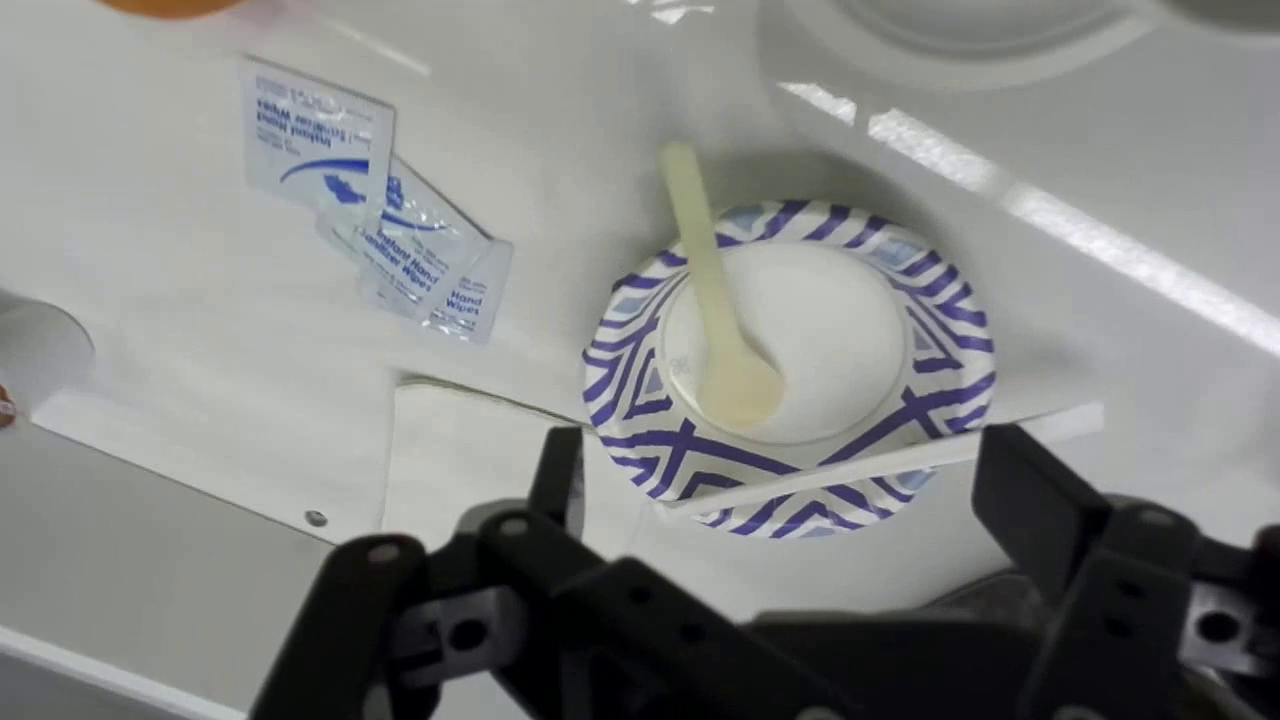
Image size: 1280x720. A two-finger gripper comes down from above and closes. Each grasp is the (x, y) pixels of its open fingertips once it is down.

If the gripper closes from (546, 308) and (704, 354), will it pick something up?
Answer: Yes

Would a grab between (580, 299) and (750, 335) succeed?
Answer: Yes

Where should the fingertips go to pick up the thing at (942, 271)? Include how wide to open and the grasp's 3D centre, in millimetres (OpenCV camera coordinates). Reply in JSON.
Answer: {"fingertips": [[569, 360], [678, 359]], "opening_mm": 46, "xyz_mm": [-9, -2, 305]}

